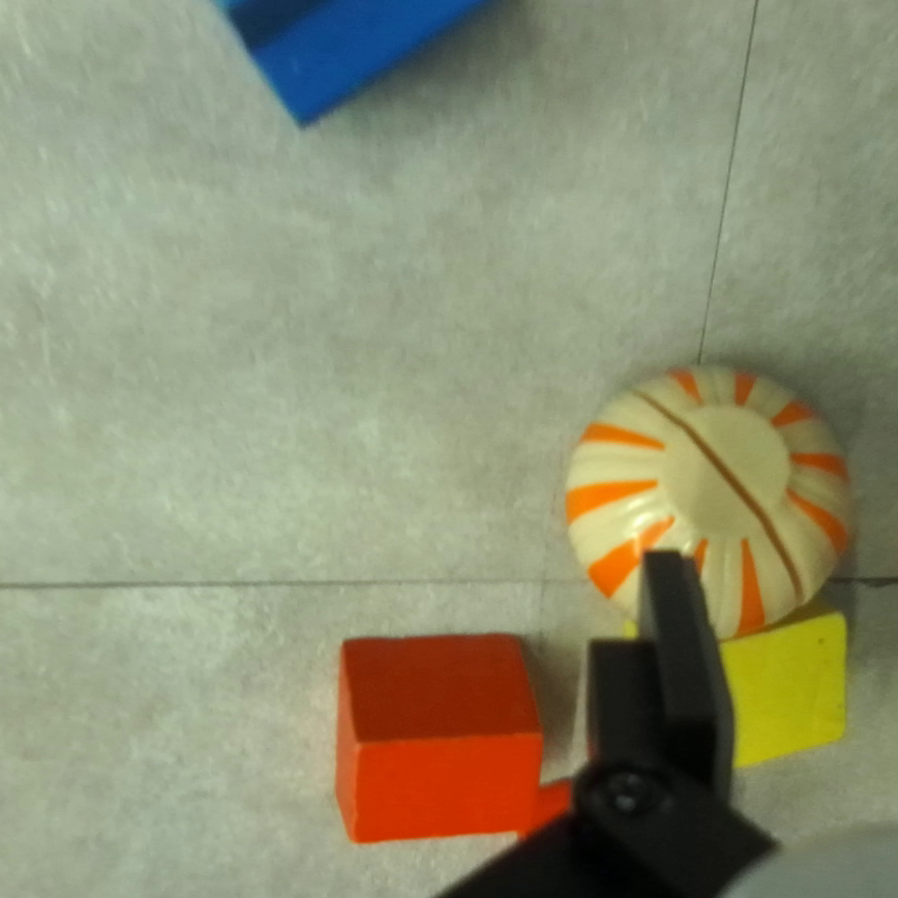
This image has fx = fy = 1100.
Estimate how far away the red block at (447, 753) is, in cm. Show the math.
Physical size ≈ 4.3 cm
Endpoints: (440, 637), (453, 835)
Apparent size = sqrt((453 - 440)^2 + (835 - 637)^2) = 198 px
Depth = focal length * physical size / apparent size = 1100 * 4.3 / 198 = 23.9 cm
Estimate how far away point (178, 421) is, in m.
0.21
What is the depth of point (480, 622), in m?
0.25
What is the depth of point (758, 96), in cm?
21.8
